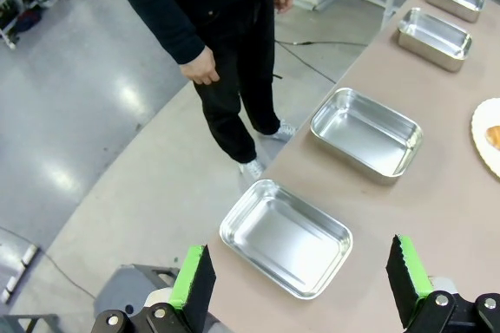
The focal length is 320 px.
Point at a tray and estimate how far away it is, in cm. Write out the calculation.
Position in the image: (286, 237)
Edges: (262, 271), (309, 204)
Size in pixels = sqrt((309 - 262)**2 + (271 - 204)**2) = 82 px
Physical size ~ 12.9 cm
Depth = focal length * physical size / size in pixels = 320 * 12.9 / 82 = 50.3 cm
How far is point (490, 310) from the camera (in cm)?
7.8
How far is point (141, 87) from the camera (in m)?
1.948
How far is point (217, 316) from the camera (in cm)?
46.1
